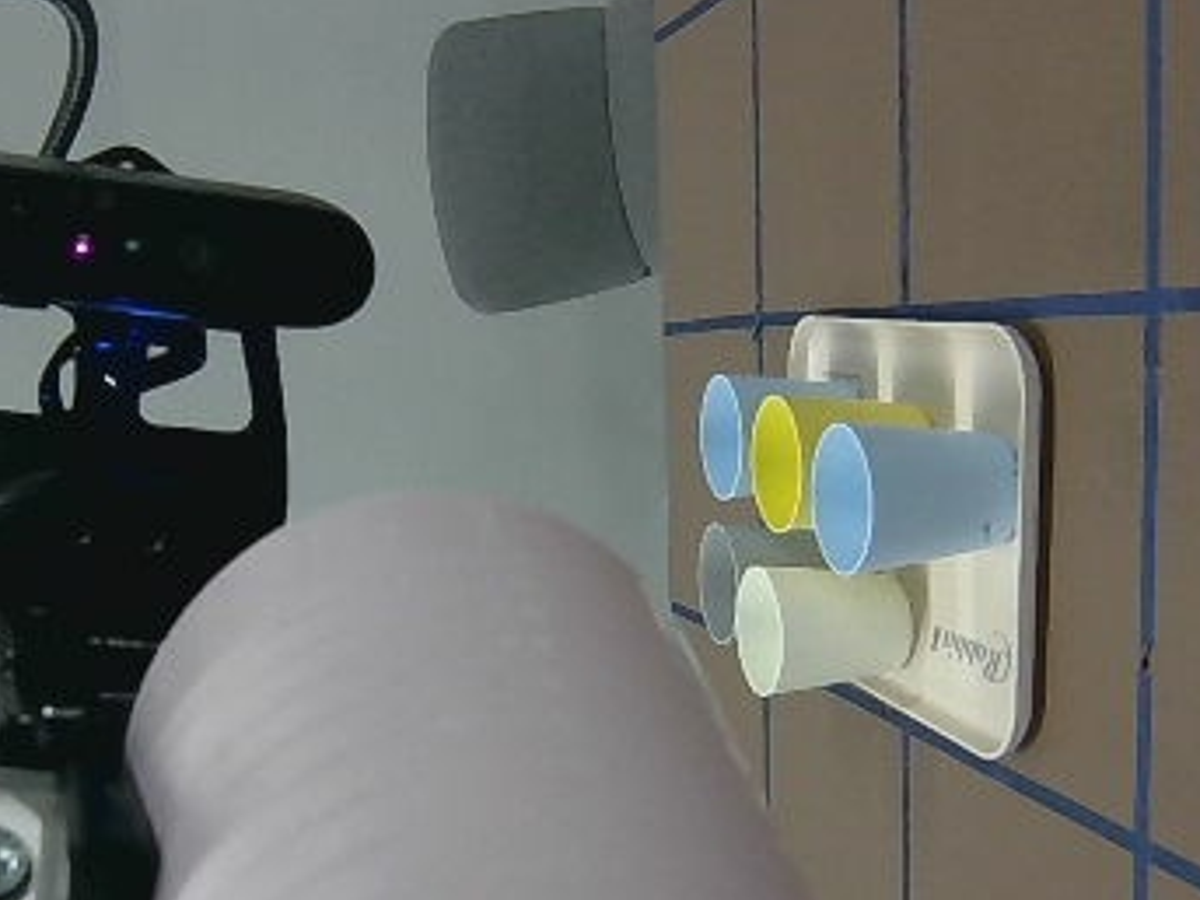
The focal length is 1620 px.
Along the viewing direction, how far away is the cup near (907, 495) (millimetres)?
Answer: approx. 789 mm
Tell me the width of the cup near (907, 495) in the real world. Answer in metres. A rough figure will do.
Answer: approx. 0.07 m
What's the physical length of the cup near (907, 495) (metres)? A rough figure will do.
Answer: approx. 0.10 m
